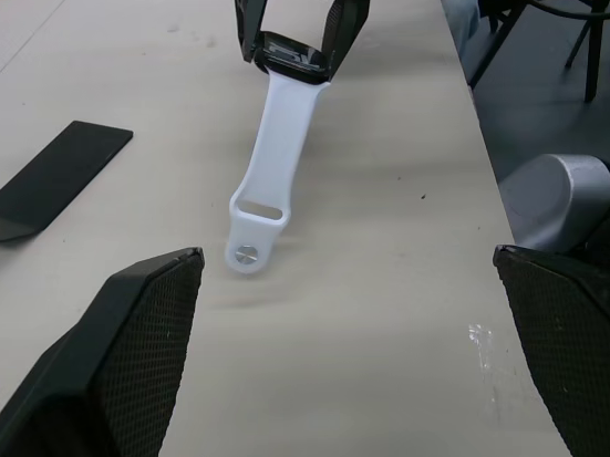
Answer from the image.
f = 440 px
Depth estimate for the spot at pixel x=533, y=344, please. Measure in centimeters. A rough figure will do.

9 cm

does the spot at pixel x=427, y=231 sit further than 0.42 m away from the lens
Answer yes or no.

No

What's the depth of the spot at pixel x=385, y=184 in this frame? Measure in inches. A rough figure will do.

10 in

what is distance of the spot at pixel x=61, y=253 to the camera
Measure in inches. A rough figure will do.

10 in

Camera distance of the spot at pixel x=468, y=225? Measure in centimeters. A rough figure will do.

24 cm

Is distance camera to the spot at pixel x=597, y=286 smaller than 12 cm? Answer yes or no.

Yes

